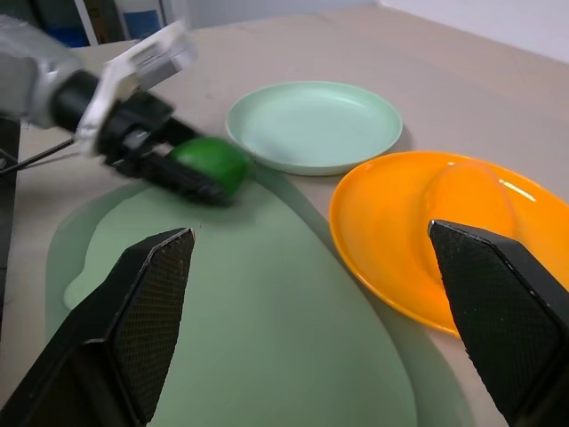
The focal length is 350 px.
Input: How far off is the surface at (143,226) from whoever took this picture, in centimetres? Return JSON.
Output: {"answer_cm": 28.3}
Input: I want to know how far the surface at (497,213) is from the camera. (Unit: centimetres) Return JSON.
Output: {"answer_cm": 22.9}
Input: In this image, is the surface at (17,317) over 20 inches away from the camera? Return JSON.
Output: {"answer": false}
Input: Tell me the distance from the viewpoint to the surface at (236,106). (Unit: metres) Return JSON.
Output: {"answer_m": 0.414}
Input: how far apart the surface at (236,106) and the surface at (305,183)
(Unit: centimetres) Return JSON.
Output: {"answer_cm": 15.1}
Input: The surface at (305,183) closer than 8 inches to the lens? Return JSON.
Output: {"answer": false}
